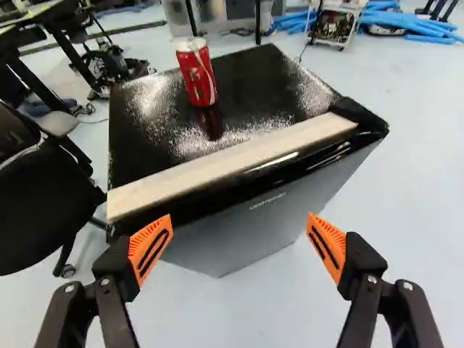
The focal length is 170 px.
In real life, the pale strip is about 41 centimeters long.
